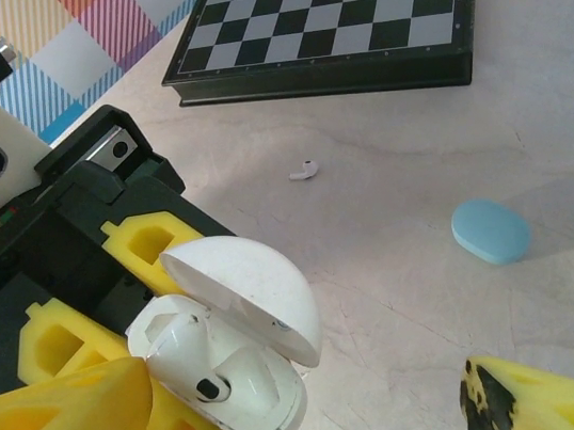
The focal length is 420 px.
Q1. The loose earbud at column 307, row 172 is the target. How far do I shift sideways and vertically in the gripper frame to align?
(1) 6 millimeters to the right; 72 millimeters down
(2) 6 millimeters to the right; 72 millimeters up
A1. 1

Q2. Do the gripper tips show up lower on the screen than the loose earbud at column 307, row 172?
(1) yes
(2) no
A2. 1

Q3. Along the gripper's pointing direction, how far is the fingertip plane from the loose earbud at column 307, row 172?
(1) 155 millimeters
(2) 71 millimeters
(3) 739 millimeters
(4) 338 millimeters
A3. 4

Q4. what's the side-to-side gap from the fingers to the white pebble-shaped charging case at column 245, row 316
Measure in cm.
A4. 1.4 centimeters to the left

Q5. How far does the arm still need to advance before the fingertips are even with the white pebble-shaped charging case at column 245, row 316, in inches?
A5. 0.5 inches

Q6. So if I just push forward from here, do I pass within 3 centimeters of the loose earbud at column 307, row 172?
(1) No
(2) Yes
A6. 1

